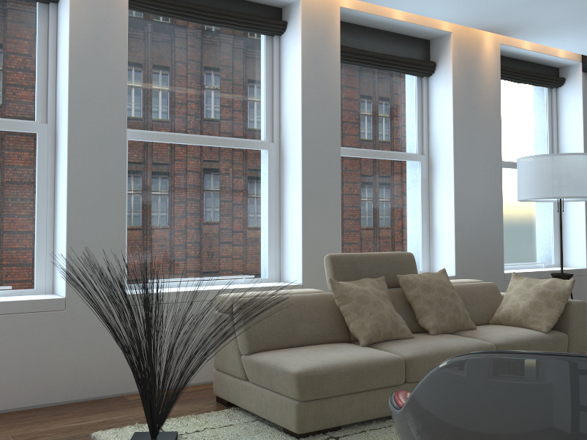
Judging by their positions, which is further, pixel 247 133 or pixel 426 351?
pixel 247 133

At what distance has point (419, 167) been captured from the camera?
638 centimetres

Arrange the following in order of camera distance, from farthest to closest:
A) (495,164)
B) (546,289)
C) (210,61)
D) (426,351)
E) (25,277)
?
(495,164) > (210,61) > (546,289) > (25,277) > (426,351)

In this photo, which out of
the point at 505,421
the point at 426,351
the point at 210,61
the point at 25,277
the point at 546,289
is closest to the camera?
the point at 505,421

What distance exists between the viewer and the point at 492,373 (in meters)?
1.50

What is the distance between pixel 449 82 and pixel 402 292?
251 cm

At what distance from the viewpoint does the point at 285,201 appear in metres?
5.40

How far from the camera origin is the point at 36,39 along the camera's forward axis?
4440 millimetres

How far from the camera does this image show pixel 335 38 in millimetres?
5411

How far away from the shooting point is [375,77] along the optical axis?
20.1ft

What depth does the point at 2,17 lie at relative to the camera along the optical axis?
4.32 meters

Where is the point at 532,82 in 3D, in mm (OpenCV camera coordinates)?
(2680, -1538, 7268)

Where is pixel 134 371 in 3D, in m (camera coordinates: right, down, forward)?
(-0.80, 0.77, 3.29)

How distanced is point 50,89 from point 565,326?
4.02 metres

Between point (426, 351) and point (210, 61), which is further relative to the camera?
point (210, 61)

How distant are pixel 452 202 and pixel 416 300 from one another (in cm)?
191

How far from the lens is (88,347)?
4.25 m

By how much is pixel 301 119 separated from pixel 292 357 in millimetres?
2204

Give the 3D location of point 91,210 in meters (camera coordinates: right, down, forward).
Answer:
(-1.34, -0.07, 4.27)

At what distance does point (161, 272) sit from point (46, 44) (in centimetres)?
183

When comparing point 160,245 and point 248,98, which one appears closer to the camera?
point 160,245

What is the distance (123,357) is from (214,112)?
203 cm

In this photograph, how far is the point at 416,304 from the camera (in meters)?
4.52
